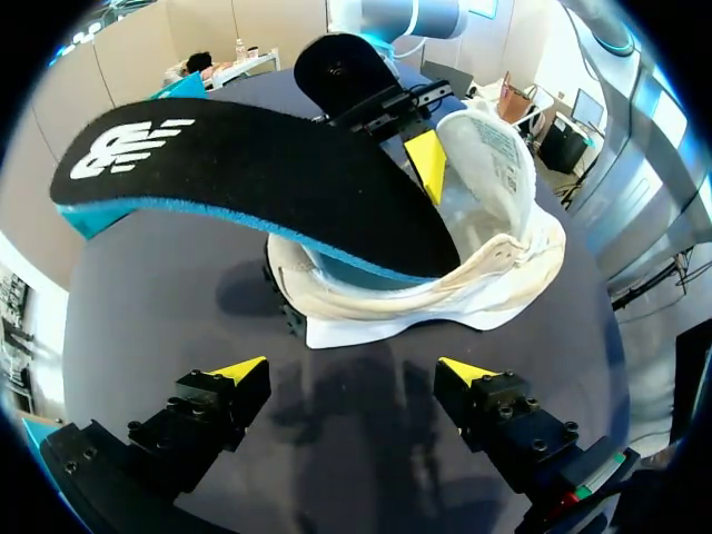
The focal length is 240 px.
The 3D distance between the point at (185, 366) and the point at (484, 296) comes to 27.1 cm.
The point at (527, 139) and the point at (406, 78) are 212.9 cm apart.
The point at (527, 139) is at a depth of 162.2 cm.
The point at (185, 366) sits 17.2 cm from the camera.
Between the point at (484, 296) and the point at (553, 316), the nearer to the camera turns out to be the point at (484, 296).
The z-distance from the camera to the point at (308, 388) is 17.1 cm.
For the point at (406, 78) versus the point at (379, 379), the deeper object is the point at (406, 78).
